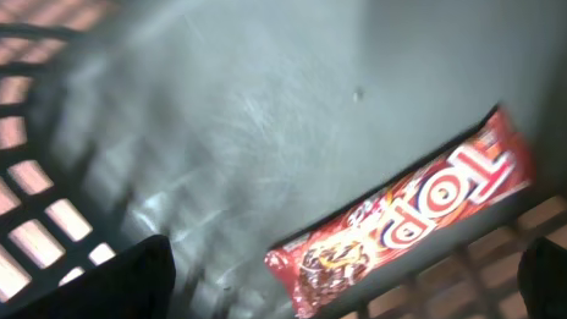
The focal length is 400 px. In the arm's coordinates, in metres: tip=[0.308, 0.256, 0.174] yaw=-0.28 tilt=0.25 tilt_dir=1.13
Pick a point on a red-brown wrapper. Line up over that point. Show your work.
Red-brown wrapper: pixel (475, 171)
Going straight down, the gripper lands at: (332, 122)
Gap right in the picture ~ 0.083 m
Gap up in the picture ~ -0.025 m
Picture right, in the arm's axes = (cos(yaw), sin(yaw)) = (cos(-0.28), sin(-0.28)) = (0.961, -0.276)
Picture up, in the arm's axes = (-sin(yaw), cos(yaw)) = (0.276, 0.961)
Move = gap right * picture right + gap up * picture up = 0.083 * (0.961, -0.276) + (-0.025) * (0.276, 0.961) = (0.073, -0.047) m
Goal = tip + move = (0.308, 0.256) + (0.073, -0.047) = (0.381, 0.209) m
Length of the move = sqrt(0.073**2 + (-0.047)**2) = 0.087 m
Lined up before moving (within 0.02 m)? 0.087 >= 0.02, so no
